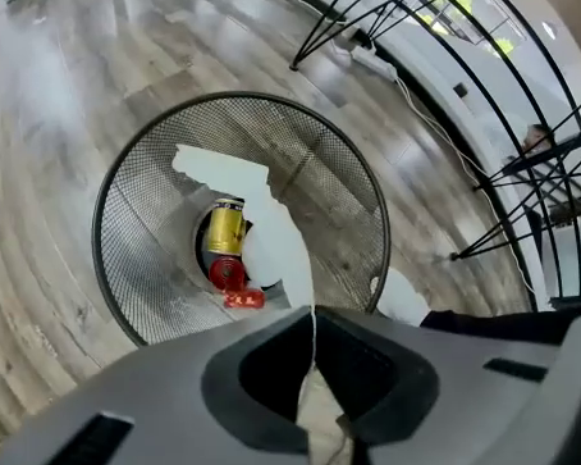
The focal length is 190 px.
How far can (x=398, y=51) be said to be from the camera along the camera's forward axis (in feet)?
1.83

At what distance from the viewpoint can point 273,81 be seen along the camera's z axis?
0.46 metres

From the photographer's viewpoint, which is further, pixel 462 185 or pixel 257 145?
pixel 462 185

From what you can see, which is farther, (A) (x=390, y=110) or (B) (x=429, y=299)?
(A) (x=390, y=110)

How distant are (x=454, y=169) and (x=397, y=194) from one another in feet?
1.40

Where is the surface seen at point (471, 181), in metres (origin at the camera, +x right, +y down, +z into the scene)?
(0.834, -0.220, 0.653)

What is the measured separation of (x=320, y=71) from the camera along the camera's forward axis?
1.698 feet

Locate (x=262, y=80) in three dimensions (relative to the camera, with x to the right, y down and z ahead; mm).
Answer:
(-87, -429, 451)

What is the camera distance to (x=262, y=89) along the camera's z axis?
0.45m

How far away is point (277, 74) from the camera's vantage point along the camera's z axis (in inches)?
18.41

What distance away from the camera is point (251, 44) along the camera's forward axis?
1.519 feet

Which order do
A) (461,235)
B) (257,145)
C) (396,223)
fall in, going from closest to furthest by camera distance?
(257,145)
(396,223)
(461,235)

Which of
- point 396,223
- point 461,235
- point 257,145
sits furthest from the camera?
point 461,235

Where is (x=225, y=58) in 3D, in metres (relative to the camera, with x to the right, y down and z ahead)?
(-0.205, -0.506, 0.430)

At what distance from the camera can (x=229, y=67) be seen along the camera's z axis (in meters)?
0.43

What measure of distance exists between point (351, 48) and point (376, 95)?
29.7 centimetres

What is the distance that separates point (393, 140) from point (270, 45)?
1.762 ft

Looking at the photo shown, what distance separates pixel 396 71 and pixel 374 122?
39.1 cm

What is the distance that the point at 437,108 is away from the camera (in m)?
0.60

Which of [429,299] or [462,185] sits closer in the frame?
[429,299]

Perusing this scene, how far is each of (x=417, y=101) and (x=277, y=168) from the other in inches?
29.81

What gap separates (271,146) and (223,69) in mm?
289

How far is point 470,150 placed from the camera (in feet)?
2.00
